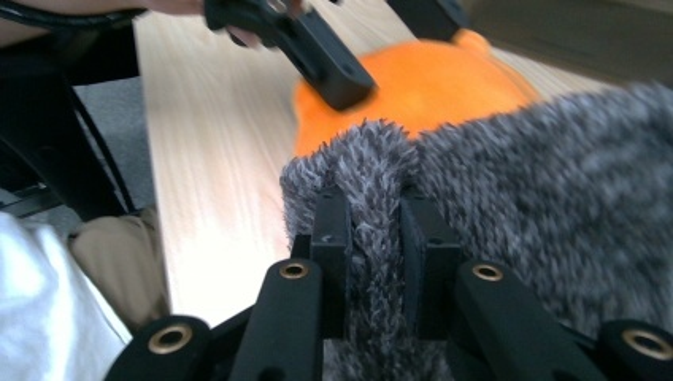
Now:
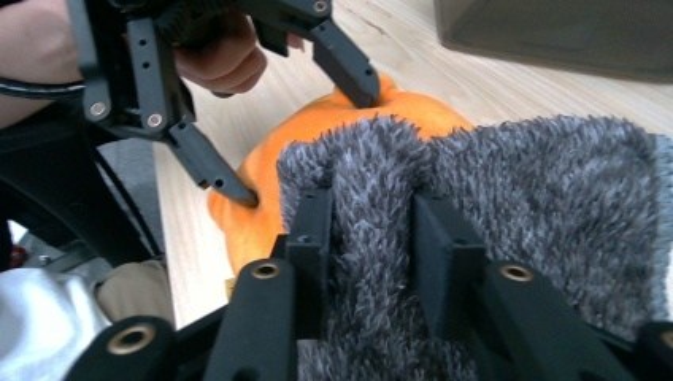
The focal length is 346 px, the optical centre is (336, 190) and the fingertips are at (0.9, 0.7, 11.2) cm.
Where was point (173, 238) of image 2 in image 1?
[166, 197]
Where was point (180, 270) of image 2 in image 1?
[173, 231]
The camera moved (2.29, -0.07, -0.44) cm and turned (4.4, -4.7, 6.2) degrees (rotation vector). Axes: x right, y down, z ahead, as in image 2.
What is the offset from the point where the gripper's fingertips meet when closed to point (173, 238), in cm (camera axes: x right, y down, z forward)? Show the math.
Match in image 1: (166, 197)
Lens distortion: small
With the camera's turn undone = (166, 197) rotated by (-4.4, 4.7, -6.2) degrees = (202, 239)
Shift in x = 202 - 173 = 29 px
Pixels from centre = 202 - 336 = -134 px
Depth = (focal length * move right - pixels from centre * move ahead) / shift = (346 * 2.29 - (-134) * (-0.44)) / 29 = (792.34 - 58.96) / 29 = 733.38 / 29 = 25.3 cm
Right of the camera = (x - centre x) * depth / focal length = (173 - 336) * 25.3 / 346 = -11.9 cm
Down from the camera = (y - centre y) * depth / focal length = (238 - 190) * 25.3 / 346 = 3.5 cm
From the fingertips = (right, down, depth) - fingertips = (-11.9, 3.5, 25.3) - (0.9, 0.7, 11.2) = (-12.8, 2.8, 14.1) cm
Is that point where the fingertips would close? no
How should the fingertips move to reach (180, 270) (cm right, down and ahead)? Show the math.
Match in image 1: (173, 231)
Lens distortion: small
With the camera's turn undone = (173, 231) rotated by (-4.4, 4.7, -6.2) degrees = (211, 272)
Shift in x = 211 - 180 = 31 px
Pixels from centre = 211 - 336 = -125 px
Depth = (focal length * move right - pixels from centre * move ahead) / shift = (346 * 2.29 - (-125) * (-0.44)) / 31 = (792.34 - 55) / 31 = 737.34 / 31 = 23.8 cm
Right of the camera = (x - centre x) * depth / focal length = (180 - 336) * 23.8 / 346 = -10.7 cm
Down from the camera = (y - centre y) * depth / focal length = (270 - 190) * 23.8 / 346 = 5.5 cm
From the fingertips = (right, down, depth) - fingertips = (-10.7, 5.5, 23.8) - (0.9, 0.7, 11.2) = (-11.6, 4.8, 12.6) cm
Is that point where the fingertips would close? no
